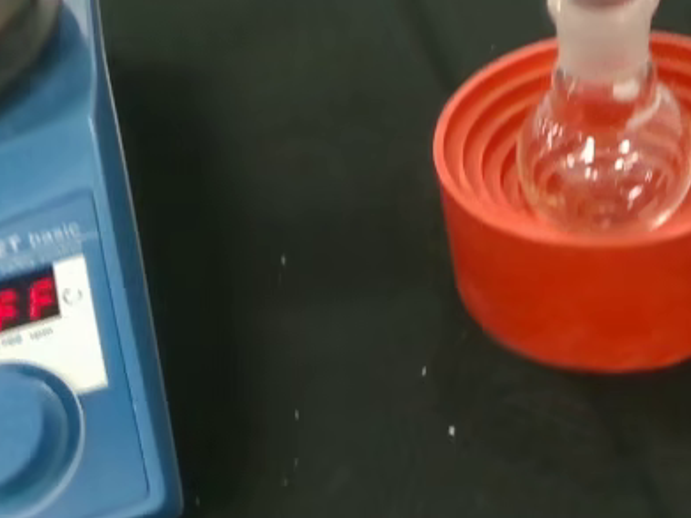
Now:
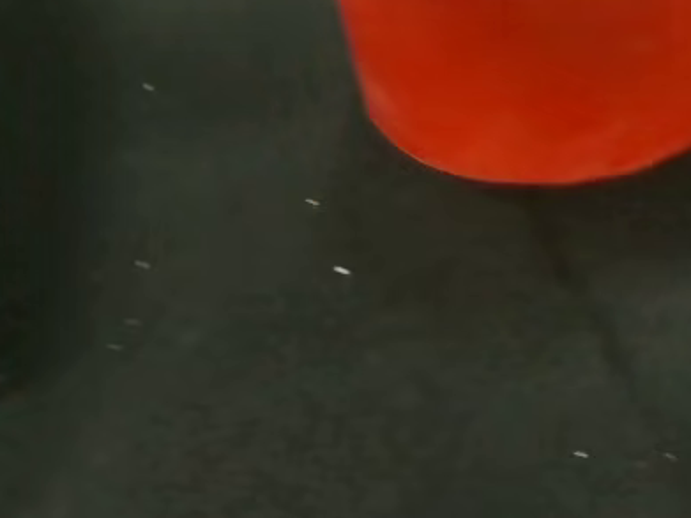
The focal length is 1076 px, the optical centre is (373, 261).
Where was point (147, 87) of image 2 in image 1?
[283, 260]
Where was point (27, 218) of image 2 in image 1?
[200, 370]
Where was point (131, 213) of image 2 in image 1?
[282, 371]
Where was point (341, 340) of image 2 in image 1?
[456, 488]
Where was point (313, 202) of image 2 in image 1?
[425, 371]
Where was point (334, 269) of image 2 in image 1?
[447, 430]
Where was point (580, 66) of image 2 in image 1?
[635, 297]
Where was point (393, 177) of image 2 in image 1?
[485, 356]
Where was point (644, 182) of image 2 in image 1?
[675, 375]
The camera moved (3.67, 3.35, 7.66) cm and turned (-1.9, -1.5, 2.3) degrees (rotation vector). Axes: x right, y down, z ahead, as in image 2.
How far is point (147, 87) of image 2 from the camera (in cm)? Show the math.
Same point in image 1: (283, 260)
Lens distortion: small
With the camera's turn undone = (283, 260) rotated by (1.9, 1.5, -2.3) degrees = (311, 227)
Shift in x = 311 − 147 = 164 px
Pixels from centre = 311 − 373 = -62 px
Depth = (focal length × move right − pixels from centre × move ahead) / shift = (1076 × 3.67 − (-62) × 7.66) / 164 = (3948.92 − (-474.92)) / 164 = 4423.84 / 164 = 27.0 cm
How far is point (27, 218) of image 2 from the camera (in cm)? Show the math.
Same point in image 1: (200, 370)
Lens distortion: small
With the camera's turn undone = (200, 370) rotated by (1.9, 1.5, -2.3) degrees = (233, 340)
Shift in x = 233 − 27 = 206 px
Pixels from centre = 233 − 373 = -140 px
Depth = (focal length × move right − pixels from centre × move ahead) / shift = (1076 × 3.67 − (-140) × 7.66) / 206 = (3948.92 − (-1072.4)) / 206 = 5021.32 / 206 = 24.4 cm
